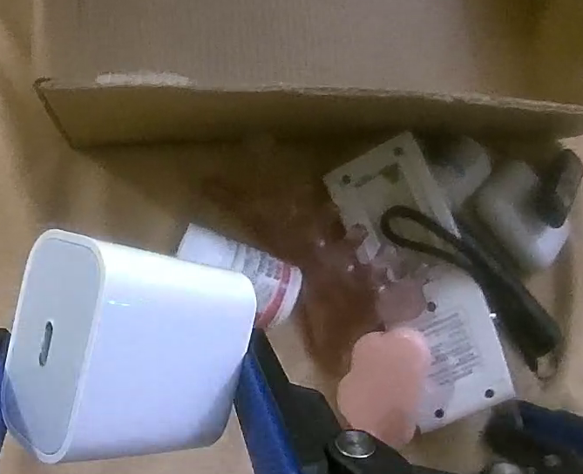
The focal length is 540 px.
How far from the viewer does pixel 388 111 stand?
0.186m

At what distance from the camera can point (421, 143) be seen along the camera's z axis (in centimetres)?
24.4

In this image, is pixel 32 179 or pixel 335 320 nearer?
pixel 32 179

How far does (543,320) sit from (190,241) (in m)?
0.181

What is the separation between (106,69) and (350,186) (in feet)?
0.387

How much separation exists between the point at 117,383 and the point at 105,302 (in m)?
0.014

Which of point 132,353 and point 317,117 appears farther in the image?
point 317,117

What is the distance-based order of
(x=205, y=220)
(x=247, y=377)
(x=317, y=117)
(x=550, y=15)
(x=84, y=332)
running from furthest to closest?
(x=550, y=15)
(x=205, y=220)
(x=317, y=117)
(x=247, y=377)
(x=84, y=332)

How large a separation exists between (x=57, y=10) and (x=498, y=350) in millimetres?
207

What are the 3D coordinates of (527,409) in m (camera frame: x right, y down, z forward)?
(0.117, 0.080, 0.231)

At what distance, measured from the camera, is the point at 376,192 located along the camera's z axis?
22.7 centimetres

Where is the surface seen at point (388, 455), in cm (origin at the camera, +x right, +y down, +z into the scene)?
(1.8, 3.5, 8.4)

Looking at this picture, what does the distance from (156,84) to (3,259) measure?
104 mm

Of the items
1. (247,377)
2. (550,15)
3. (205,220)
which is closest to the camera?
(247,377)

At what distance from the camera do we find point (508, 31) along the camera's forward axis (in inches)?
11.43

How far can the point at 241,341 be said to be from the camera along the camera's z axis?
0.107m

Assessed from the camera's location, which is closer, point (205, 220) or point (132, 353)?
point (132, 353)

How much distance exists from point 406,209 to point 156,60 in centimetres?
12.6

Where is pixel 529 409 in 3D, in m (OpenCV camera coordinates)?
(0.118, 0.080, 0.230)

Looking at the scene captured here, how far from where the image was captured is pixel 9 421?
8.9 centimetres

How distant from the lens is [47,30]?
0.126m

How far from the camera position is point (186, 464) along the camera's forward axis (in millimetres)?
192

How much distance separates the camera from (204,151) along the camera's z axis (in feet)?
0.730
